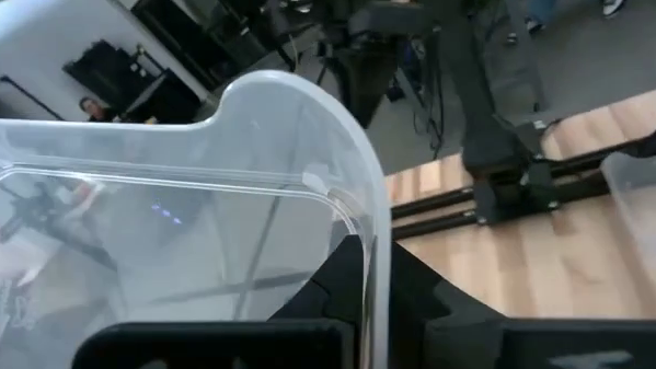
Question: Pixel (95, 48) nearer to the lens than pixel (617, 47)?
A. Yes B. No
Answer: B. No

Question: In this picture, how far from the camera is pixel (439, 205)?
A. 0.34m B. 0.17m C. 0.70m
Answer: C. 0.70m

Question: Pixel (400, 162) is further than pixel (57, 318) by how much?
A. 1.09m B. 0.59m C. 2.01m D. 3.70m
Answer: C. 2.01m

Question: How far is pixel (175, 18) from where the picture was taken?
A. 2.72m B. 4.37m
Answer: B. 4.37m

Question: How far away does pixel (382, 107) sit from the point where this was shot?
A. 1.00m B. 0.60m C. 2.81m D. 1.68m
Answer: C. 2.81m

Question: how far is pixel (57, 318) from pixel (175, 18) in real life
A. 3.23m B. 4.96m
Answer: B. 4.96m

